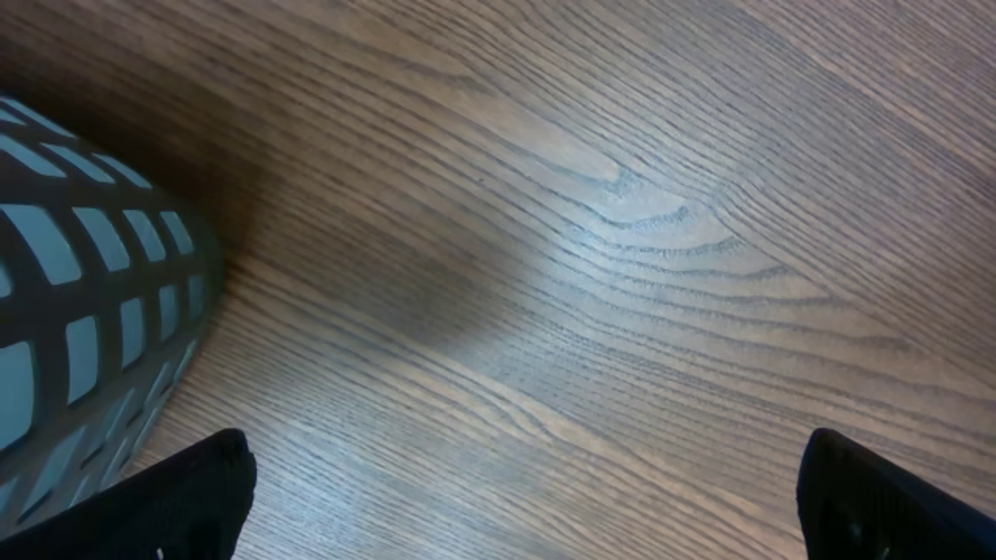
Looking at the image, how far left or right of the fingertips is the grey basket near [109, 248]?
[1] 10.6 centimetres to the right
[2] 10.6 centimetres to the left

[2]

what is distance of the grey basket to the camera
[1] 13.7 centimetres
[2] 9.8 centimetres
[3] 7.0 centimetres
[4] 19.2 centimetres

[1]

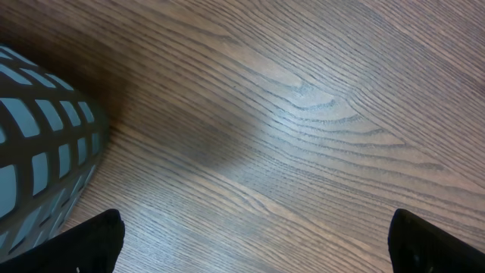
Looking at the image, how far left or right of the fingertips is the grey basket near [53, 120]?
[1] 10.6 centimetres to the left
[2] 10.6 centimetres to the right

[1]

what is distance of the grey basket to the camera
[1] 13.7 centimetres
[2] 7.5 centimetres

[1]

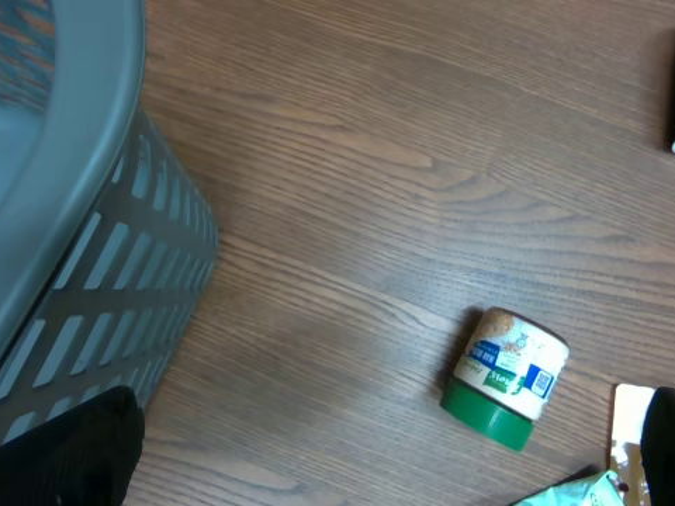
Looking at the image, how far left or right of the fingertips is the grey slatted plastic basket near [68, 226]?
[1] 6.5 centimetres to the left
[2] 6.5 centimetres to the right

[1]

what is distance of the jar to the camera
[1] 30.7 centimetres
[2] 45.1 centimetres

[1]

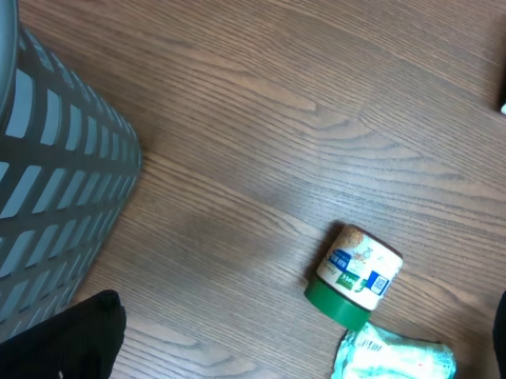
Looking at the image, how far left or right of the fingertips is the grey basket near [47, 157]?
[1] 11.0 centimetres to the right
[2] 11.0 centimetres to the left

[2]

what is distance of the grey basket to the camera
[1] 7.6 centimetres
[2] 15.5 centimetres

[2]

